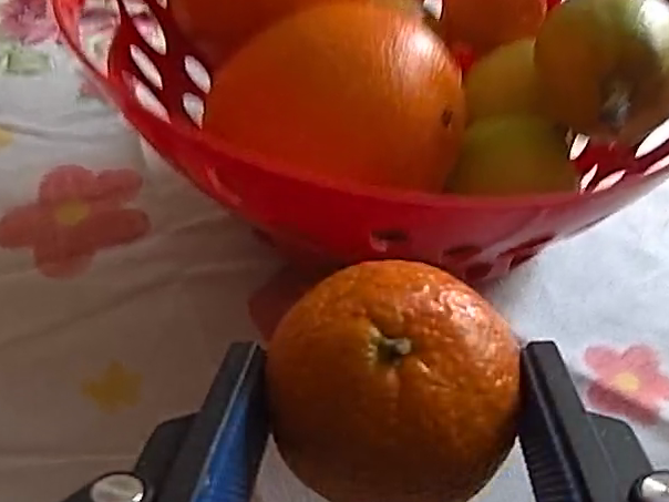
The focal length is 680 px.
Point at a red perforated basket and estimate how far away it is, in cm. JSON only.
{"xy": [155, 78], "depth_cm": 24.7}
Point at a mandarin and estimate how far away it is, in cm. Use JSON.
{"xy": [394, 368], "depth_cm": 9.9}
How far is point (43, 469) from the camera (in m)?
0.18
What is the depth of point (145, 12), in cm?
25.7
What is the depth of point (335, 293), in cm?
11.1
